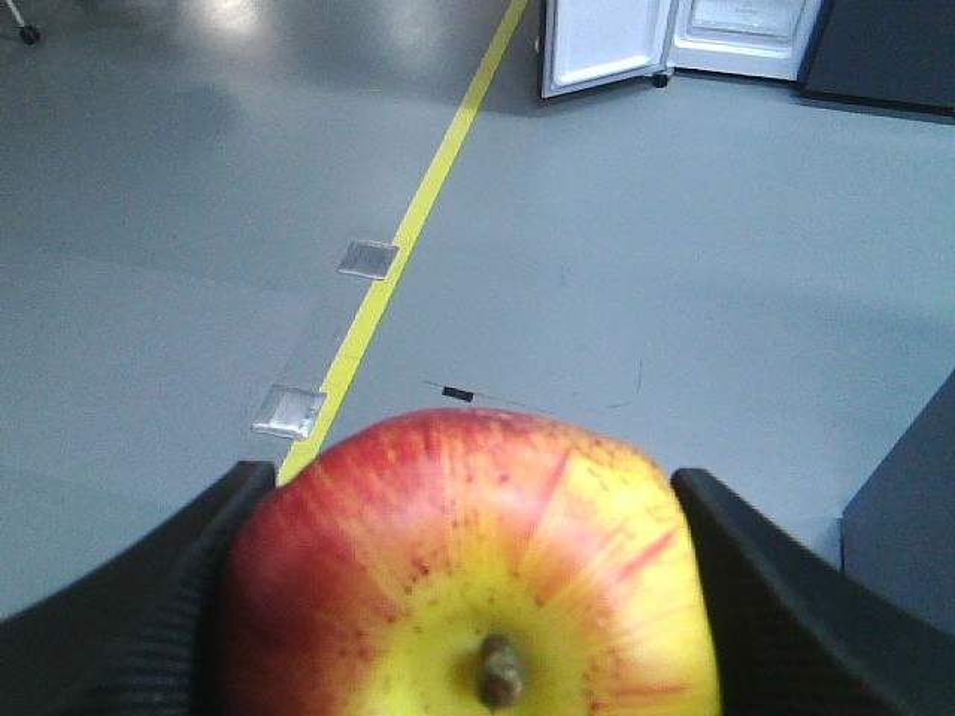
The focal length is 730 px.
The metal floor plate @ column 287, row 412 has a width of 113 millimeters.
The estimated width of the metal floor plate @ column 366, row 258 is 111 millimeters.
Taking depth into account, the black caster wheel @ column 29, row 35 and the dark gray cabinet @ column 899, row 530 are 2807 millimeters apart.
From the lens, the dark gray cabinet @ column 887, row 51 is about 1922 millimeters away.
